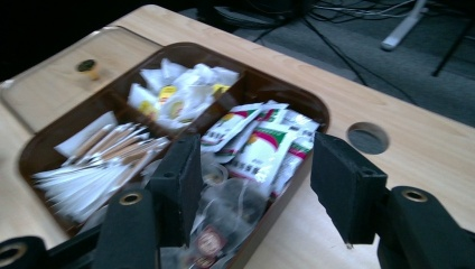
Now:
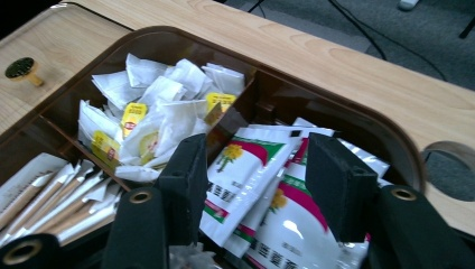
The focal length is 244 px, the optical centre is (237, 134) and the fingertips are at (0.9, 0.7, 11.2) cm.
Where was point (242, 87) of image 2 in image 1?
[235, 80]
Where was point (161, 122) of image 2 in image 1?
[185, 96]
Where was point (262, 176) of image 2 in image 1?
[242, 123]
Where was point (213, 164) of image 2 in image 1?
[215, 124]
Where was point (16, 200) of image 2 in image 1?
[91, 137]
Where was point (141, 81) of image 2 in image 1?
[171, 75]
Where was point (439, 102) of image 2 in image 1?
[365, 100]
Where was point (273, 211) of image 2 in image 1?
[248, 145]
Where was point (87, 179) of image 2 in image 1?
[136, 129]
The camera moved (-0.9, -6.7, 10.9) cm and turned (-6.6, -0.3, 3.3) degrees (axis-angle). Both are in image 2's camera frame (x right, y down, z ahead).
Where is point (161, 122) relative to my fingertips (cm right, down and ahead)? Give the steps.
In image 1: (185, 96)
Lens distortion: small
With the camera's turn undone = (185, 96) rotated by (6.6, 0.3, -3.3) degrees = (182, 70)
Parallax in y = 70 - 122 = -52 px
Pixels from centre = 70 - 134 = -64 px
Depth = (focal length * move down - pixels from centre * move ahead) / parallax = (244 * (-6.7) - (-64) * 10.9) / (-52) = (-1634.8 - (-697.6)) / (-52) = -937.2 / (-52) = 18.0 cm
Right of the camera = (x - centre x) * depth / focal length = (161 - 237) * 18.0 / 244 = -5.6 cm
Down from the camera = (y - centre y) * depth / focal length = (122 - 134) * 18.0 / 244 = -0.9 cm
Offset = (right, down, depth) - fingertips = (-5.6, -0.9, 18.0) - (0.9, 0.7, 11.2) = (-6.5, -1.6, 6.8) cm
If I closed now, would that point be between the fingertips? no
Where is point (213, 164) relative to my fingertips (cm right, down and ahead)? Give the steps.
In image 1: (215, 124)
Lens distortion: small
With the camera's turn undone = (215, 124) rotated by (6.6, 0.3, -3.3) degrees = (215, 97)
Parallax in y = 97 - 164 = -67 px
Pixels from centre = 97 - 134 = -37 px
Depth = (focal length * move down - pixels from centre * move ahead) / parallax = (244 * (-6.7) - (-37) * 10.9) / (-67) = (-1634.8 - (-403.3)) / (-67) = -1231.5 / (-67) = 18.4 cm
Right of the camera = (x - centre x) * depth / focal length = (213 - 237) * 18.4 / 244 = -1.8 cm
Down from the camera = (y - centre y) * depth / focal length = (164 - 134) * 18.4 / 244 = 2.3 cm
Offset = (right, down, depth) - fingertips = (-1.8, 2.3, 18.4) - (0.9, 0.7, 11.2) = (-2.7, 1.6, 7.2) cm
If I closed now, would that point be between the fingertips? no
